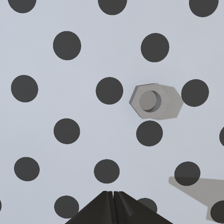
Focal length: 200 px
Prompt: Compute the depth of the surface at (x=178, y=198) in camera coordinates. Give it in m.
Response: It's 0.139 m away.

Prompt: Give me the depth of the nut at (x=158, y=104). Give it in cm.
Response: Somewhere near 12.2 cm.

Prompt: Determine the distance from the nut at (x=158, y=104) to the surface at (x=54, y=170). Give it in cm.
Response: It comes to 7.9 cm.

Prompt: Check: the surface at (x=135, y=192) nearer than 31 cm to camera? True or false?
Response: true

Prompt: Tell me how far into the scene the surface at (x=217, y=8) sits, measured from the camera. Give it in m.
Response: The surface at (x=217, y=8) sits about 0.123 m away.

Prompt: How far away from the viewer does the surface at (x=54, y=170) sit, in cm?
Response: It's 13.2 cm away.

